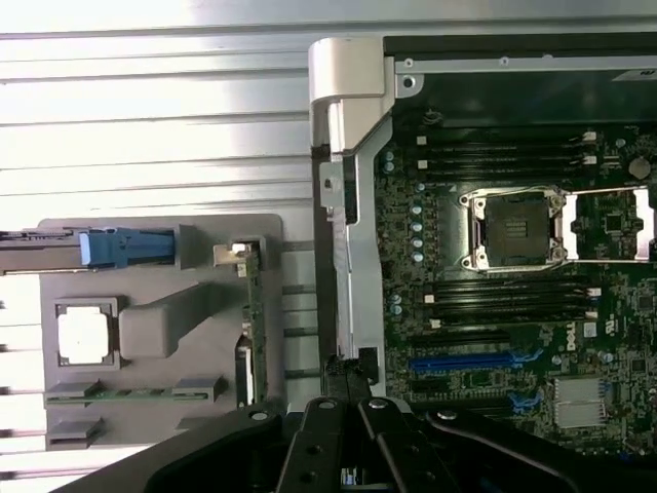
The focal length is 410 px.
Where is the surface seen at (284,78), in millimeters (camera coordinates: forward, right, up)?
(368, -39, 158)

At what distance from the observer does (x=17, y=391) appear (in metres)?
0.372

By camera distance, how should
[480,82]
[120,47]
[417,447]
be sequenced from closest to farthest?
[417,447], [480,82], [120,47]

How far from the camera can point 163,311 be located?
0.228 meters

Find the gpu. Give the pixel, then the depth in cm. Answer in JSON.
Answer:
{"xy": [252, 330], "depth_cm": 29.2}

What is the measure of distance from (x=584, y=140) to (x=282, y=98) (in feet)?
0.878

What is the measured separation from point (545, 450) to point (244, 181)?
329 mm

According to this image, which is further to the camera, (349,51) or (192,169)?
(192,169)

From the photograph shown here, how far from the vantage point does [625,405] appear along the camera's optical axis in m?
0.371

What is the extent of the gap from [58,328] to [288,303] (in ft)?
0.683

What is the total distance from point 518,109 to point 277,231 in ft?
0.733

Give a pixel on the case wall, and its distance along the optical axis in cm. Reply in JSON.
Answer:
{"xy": [344, 256], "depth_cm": 22.9}

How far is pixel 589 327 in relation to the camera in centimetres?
36.7

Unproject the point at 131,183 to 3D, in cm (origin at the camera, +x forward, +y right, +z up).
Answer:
(36.9, -18.0, 6.2)

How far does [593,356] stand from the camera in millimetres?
366

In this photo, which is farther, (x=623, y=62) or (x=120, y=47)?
(x=120, y=47)

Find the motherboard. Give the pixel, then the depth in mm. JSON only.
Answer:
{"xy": [513, 308], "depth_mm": 361}

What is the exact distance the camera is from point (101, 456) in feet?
1.239

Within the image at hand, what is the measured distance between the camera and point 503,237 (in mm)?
359

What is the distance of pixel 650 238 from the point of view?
1.034ft
